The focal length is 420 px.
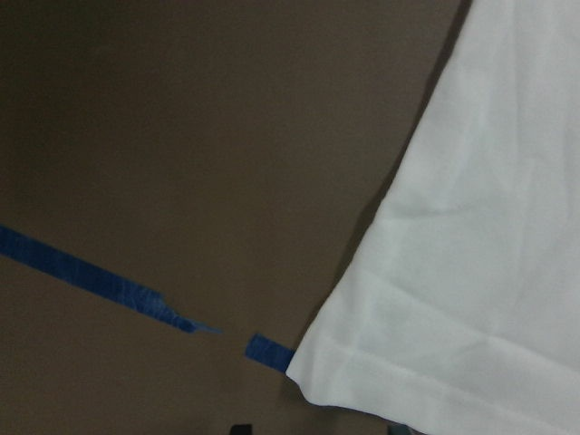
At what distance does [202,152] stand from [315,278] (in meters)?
0.06

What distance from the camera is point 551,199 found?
0.542ft

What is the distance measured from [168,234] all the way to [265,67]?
0.230 feet

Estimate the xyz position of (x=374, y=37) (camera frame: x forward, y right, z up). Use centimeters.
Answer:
(15.2, 3.0, 6.6)

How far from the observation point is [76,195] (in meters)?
0.15

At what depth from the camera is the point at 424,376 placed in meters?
0.17

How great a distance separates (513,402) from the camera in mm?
174

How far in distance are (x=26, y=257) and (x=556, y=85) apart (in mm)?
207

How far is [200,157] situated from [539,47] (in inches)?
5.23

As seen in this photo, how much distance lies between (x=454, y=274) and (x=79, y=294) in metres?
0.14

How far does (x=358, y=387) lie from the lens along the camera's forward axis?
166 mm

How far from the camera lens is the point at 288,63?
0.496ft

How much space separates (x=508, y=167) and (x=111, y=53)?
151 mm

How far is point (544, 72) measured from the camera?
0.16 meters

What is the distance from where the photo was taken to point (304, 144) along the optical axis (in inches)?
6.11

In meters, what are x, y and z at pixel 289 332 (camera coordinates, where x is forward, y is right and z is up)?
(0.164, 0.000, -0.044)

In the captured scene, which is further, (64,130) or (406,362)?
(406,362)

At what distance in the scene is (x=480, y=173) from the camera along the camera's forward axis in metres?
0.16

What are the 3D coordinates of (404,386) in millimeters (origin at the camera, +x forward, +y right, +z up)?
(168, 46, -67)

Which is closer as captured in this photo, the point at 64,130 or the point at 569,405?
the point at 64,130
